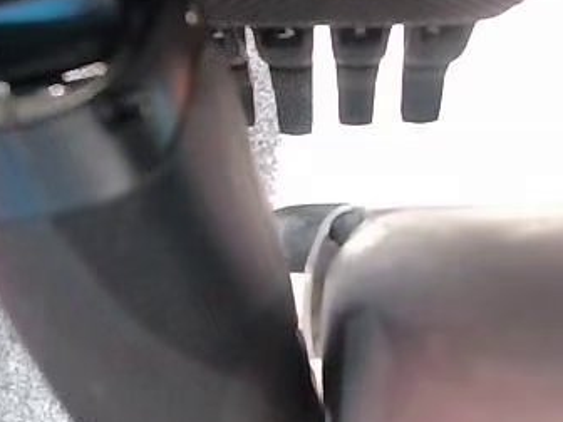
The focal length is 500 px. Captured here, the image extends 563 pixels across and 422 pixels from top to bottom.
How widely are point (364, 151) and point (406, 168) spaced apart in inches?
1.80

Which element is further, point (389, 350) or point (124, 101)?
point (389, 350)

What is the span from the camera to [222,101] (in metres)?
0.079

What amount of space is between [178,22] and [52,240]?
3.4 centimetres

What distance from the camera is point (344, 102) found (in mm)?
145

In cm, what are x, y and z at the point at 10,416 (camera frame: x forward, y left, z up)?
(50.5, 24.8, -18.8)

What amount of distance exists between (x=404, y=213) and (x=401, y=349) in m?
0.034

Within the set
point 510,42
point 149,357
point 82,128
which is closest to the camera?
point 82,128

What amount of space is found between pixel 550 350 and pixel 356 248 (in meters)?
0.040

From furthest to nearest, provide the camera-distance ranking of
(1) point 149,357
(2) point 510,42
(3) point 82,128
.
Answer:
(2) point 510,42 → (1) point 149,357 → (3) point 82,128

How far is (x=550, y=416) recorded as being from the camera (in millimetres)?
85

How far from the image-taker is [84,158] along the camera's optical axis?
0.066m

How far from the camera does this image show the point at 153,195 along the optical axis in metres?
0.072

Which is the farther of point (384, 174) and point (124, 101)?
point (384, 174)

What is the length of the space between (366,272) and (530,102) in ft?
1.566

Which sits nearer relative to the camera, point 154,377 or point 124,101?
point 124,101

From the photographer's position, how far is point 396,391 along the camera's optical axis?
0.094 meters

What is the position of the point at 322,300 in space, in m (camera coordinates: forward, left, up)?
(0.111, -0.009, -0.019)

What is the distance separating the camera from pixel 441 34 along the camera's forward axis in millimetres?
110

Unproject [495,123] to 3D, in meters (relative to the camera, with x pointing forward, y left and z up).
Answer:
(0.498, -0.221, 0.091)

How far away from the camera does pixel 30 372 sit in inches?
19.89

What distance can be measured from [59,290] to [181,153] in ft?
0.090

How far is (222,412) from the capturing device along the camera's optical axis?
0.319ft
